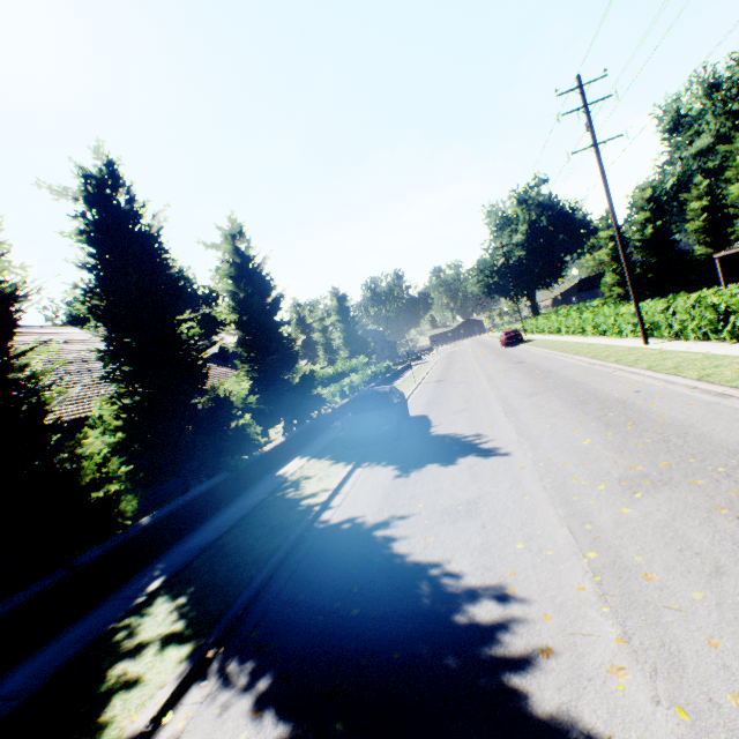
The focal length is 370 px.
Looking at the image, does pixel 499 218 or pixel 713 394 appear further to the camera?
pixel 499 218

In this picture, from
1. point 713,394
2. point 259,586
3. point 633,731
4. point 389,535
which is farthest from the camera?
point 713,394

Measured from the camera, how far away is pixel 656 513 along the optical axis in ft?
15.3

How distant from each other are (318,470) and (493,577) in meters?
7.11

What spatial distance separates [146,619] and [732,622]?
22.3 feet

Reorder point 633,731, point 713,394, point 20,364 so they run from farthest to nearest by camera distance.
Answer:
point 713,394
point 20,364
point 633,731

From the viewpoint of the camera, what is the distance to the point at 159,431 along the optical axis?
10.1m

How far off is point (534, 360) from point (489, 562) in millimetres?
19626

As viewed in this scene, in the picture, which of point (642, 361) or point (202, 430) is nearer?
point (202, 430)

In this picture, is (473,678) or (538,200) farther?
(538,200)

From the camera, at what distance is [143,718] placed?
3578 mm

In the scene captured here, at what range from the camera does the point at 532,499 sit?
5.87 meters

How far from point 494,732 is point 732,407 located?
8012mm

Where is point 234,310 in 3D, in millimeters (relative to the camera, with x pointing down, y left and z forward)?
(-2605, 5893, 16188)

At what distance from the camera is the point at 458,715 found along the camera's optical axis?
2881 mm

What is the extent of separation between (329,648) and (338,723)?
2.90 ft

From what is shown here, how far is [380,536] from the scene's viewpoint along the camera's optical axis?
6078mm

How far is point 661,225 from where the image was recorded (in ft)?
140

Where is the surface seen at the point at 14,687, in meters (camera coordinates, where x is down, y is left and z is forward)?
(3.99, 4.46, 4.64)

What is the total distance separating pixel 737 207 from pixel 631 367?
164 feet

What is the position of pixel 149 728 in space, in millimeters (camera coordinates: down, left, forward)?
(3423, 2100, 3527)

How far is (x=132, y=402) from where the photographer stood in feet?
34.9

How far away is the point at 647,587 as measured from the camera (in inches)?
141
